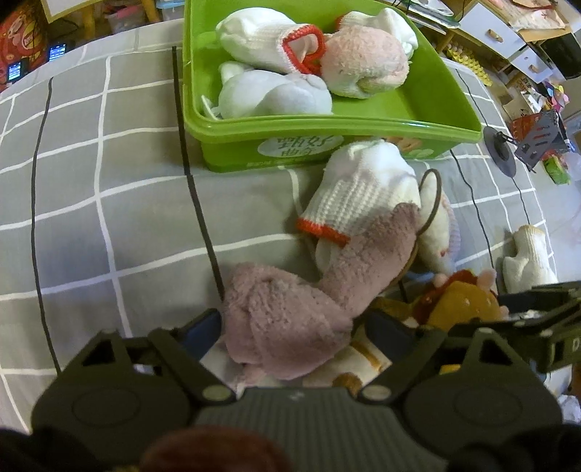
* **the mauve sock at (x=291, y=320) ↔ the spot at pixel (x=396, y=90) distance:** 11.3 inches
* **proximity winner the mauve sock at (x=291, y=320) vs the spot at pixel (x=435, y=131):** The mauve sock at (x=291, y=320)
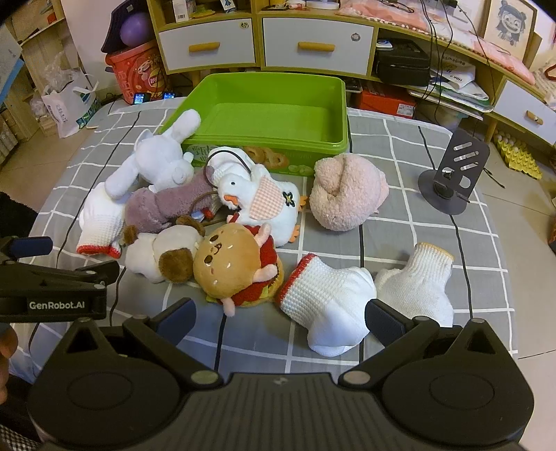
* **the red cuff at (x=295, y=276) ↔ the yellow cuff at (x=429, y=258) distance:** 5.5 inches
* **proximity winner the red cuff at (x=295, y=276) vs the spot at pixel (x=267, y=201):** The red cuff at (x=295, y=276)
